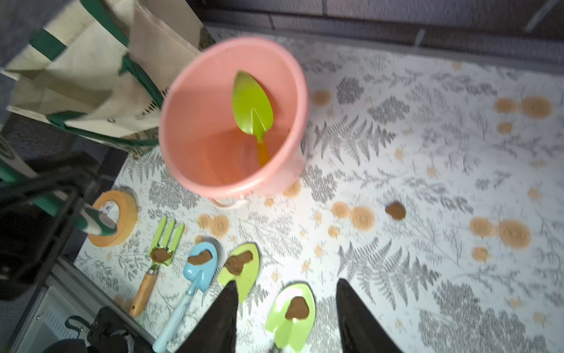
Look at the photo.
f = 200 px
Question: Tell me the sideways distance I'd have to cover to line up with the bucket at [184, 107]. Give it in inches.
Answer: 6.4 inches to the left

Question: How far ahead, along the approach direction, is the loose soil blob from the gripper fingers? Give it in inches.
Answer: approximately 8.8 inches

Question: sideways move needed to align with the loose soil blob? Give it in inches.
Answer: 7.5 inches to the right

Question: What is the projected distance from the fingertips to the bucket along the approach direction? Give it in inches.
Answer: approximately 10.3 inches

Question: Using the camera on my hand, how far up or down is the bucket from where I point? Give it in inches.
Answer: 1.6 inches up

